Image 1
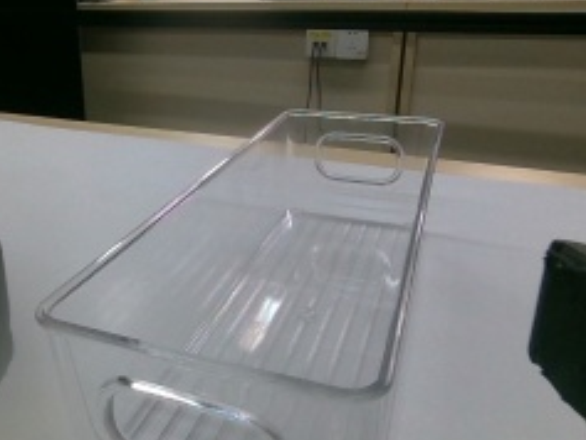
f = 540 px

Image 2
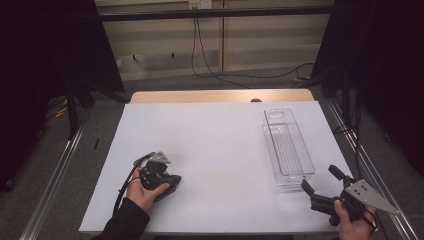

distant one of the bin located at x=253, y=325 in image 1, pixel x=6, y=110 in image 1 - pixel x=6, y=110 in image 1
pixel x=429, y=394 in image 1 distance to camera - 23.1 cm
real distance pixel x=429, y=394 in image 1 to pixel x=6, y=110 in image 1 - 161.6 cm
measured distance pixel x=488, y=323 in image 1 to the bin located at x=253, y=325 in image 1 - 11.5 cm
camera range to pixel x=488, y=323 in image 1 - 27.8 cm
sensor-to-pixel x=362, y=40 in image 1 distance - 149.0 cm
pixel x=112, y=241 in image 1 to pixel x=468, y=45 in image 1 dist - 133.0 cm
